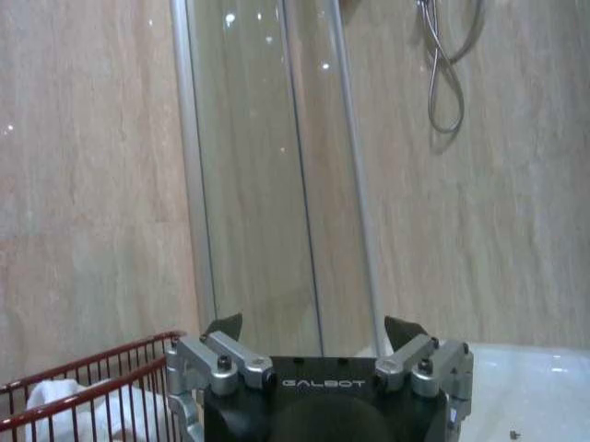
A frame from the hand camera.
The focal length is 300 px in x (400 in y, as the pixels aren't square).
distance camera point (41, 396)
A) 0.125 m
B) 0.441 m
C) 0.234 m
B

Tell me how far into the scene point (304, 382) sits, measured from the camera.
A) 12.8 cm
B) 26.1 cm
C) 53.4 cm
A

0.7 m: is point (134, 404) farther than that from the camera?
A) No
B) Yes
A

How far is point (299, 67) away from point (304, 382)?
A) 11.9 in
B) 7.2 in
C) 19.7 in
C

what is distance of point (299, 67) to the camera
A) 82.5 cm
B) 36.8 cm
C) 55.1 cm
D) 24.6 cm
C

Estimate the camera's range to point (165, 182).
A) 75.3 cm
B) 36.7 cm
A

